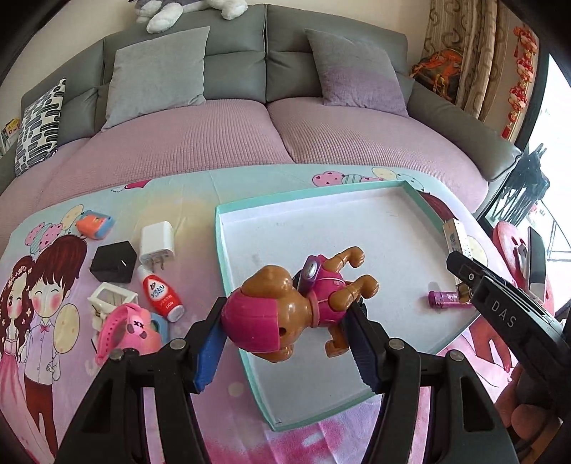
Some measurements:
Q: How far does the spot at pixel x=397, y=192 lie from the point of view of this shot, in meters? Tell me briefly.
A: The spot at pixel x=397, y=192 sits about 0.316 m away.
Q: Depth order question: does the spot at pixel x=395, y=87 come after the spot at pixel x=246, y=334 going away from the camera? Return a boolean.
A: True
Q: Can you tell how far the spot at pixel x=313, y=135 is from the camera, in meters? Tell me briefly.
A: It's about 0.474 m away.
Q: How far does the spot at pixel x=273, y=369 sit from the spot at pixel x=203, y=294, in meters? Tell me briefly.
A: They're about 0.102 m apart.
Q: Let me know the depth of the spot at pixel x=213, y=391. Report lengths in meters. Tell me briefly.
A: Somewhere near 0.152 m.
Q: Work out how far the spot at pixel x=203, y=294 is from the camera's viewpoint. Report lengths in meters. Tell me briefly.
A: It's roughly 0.208 m from the lens.
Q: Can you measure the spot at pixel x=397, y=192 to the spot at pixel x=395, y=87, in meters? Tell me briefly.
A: ~0.726 m
